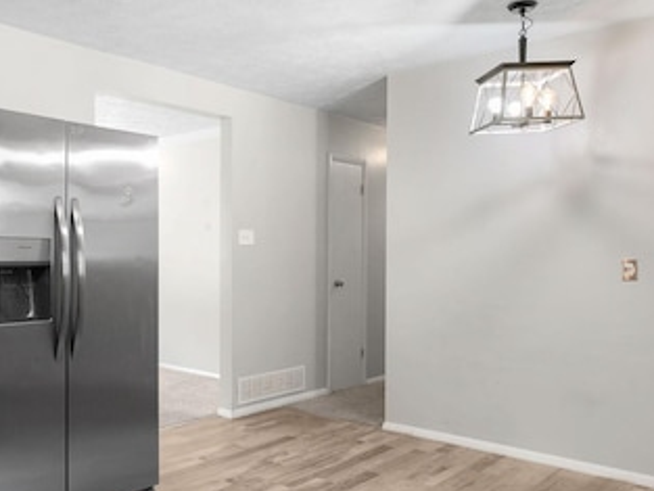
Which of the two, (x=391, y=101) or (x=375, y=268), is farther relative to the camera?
(x=375, y=268)

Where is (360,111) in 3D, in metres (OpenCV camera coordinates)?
(0.26, -1.23, 5.91)

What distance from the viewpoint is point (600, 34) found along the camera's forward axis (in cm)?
405

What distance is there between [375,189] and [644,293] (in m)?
3.05

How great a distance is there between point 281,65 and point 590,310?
249 centimetres

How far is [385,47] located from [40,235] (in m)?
2.53

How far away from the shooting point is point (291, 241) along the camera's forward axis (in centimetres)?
538

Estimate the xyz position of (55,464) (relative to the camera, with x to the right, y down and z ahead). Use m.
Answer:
(-1.22, 1.00, 2.57)

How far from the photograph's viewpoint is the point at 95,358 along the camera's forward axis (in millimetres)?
2781

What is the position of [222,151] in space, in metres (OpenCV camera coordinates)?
(-0.86, -0.75, 4.89)

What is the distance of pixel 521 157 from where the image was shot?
424 cm

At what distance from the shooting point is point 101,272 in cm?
282

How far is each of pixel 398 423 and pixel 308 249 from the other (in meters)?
1.69

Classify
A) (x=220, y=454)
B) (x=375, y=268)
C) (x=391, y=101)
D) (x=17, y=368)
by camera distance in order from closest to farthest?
1. (x=17, y=368)
2. (x=220, y=454)
3. (x=391, y=101)
4. (x=375, y=268)

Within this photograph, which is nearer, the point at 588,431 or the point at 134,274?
the point at 134,274

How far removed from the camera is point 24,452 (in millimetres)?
2449

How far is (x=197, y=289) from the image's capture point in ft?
21.0

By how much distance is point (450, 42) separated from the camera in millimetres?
4102

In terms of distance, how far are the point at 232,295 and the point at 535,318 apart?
82.3 inches

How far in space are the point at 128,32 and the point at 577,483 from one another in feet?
12.0

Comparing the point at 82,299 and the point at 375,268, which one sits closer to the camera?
the point at 82,299

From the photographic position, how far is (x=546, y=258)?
4170 mm

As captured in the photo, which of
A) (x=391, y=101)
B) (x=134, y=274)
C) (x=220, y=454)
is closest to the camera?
(x=134, y=274)
